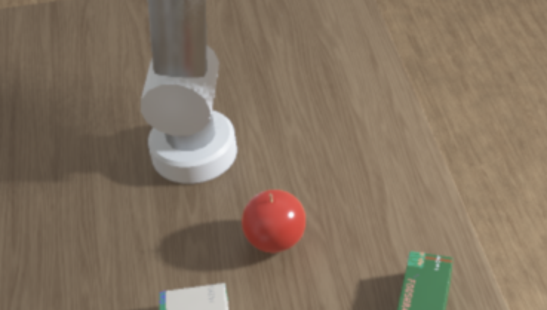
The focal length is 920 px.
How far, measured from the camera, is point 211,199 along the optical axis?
1.076 m

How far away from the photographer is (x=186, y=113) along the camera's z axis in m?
1.027

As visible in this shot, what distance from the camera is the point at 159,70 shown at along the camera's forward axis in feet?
3.318

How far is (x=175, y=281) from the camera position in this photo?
0.995m

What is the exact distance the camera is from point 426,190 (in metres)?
1.057

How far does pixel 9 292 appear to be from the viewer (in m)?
1.004

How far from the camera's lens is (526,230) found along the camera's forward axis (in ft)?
7.257

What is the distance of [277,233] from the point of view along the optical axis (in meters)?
0.969

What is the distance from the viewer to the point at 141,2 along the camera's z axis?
1.367 m
